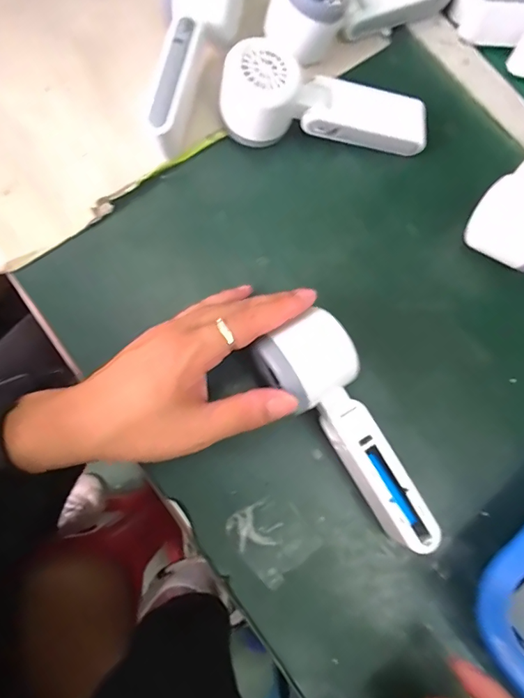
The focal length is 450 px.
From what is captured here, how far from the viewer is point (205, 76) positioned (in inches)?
15.14

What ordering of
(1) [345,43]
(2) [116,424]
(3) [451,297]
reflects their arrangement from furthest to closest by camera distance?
(1) [345,43] → (3) [451,297] → (2) [116,424]

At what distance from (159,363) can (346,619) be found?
0.206 meters

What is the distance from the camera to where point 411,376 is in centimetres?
34.3

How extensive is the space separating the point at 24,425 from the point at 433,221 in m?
0.330

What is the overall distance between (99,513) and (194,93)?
72.8cm

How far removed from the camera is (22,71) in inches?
14.59

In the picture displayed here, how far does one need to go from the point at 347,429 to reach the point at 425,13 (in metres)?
0.387

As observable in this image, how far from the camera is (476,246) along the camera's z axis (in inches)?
13.74

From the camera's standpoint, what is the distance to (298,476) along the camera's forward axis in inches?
12.23

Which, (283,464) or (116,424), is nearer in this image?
(116,424)

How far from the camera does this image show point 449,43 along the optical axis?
16.18 inches

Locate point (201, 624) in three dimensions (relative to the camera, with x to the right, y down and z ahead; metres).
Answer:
(-0.052, 0.237, 0.383)

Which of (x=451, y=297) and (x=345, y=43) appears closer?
(x=451, y=297)

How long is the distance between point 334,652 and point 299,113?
388 millimetres

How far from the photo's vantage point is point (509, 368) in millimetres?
343

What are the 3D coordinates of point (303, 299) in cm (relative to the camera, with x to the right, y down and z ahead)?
(2.6, -3.1, 28.1)

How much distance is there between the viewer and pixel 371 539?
0.306 metres

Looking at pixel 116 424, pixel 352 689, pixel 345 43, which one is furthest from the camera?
pixel 345 43

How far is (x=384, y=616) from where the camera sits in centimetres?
29.3

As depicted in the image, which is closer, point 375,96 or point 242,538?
point 242,538

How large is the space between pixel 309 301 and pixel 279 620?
8.10 inches

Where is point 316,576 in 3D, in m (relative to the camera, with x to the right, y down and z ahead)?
(0.036, 0.151, 0.297)
